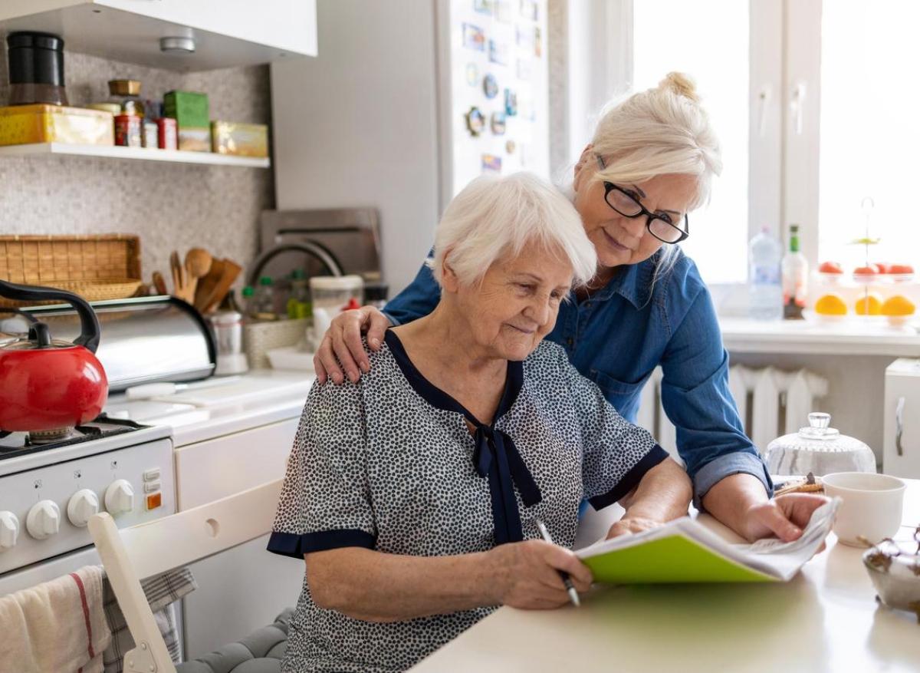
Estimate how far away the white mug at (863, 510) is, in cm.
116.8
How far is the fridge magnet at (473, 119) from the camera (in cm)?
268.2
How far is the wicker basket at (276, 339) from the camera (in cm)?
260.0
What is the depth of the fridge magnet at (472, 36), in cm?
266.6
